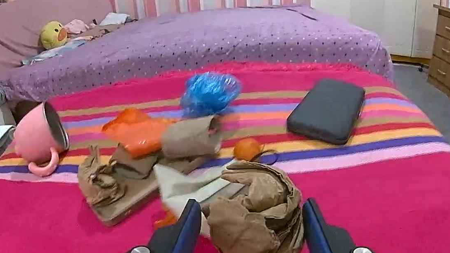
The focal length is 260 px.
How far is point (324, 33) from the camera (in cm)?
98.8
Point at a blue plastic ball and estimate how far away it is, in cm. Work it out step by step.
Pixel: (209, 93)
Edges: (181, 98), (240, 89)
Size in the image = √((240 - 181)² + (98 - 89)²) = 60 px
Real size ≈ 8.0 cm
Distance from the camera = focal length · real size / size in the image = 260 · 8.0 / 60 = 34.7 cm
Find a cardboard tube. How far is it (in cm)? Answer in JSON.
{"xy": [193, 138], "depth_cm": 24.7}
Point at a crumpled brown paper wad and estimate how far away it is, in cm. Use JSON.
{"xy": [263, 218], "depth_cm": 9.5}
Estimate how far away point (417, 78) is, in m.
1.968
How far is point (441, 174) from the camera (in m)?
0.229
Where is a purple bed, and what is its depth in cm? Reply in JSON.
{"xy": [209, 41], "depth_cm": 98.4}
